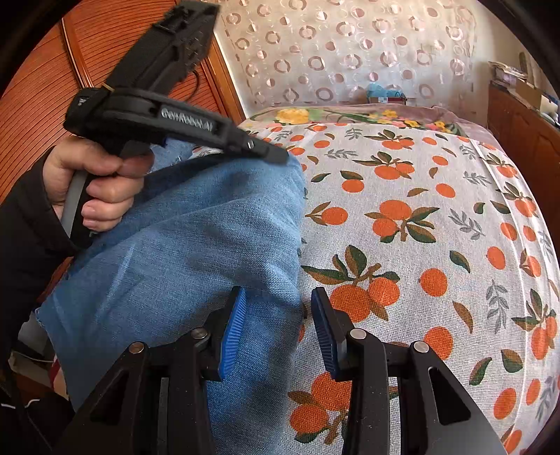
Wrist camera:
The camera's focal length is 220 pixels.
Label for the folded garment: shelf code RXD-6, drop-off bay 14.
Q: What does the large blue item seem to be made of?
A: It seems to be made of denim or a similar woven fabric.
Q: What depth does the camera see point [402, 119] at (inches)? Use a full sentence.
A: Seen from the camera, point [402, 119] lies at a depth of 32.4 inches.
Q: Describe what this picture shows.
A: A hand holds a black device beside a blue garment lying on a patterned cloth, with more furnishings in the background.
Q: Which is farther out, the orange-print bedspread at pixel [420, 228] or point [254, 282]? Use a full sentence.
A: Ranking the orange-print bedspread at pixel [420, 228] and point [254, 282] by depth, the farther comes out as the orange-print bedspread at pixel [420, 228].
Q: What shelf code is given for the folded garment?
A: The shelf code is RXD-6.
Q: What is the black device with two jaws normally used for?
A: Gripping and picking things up
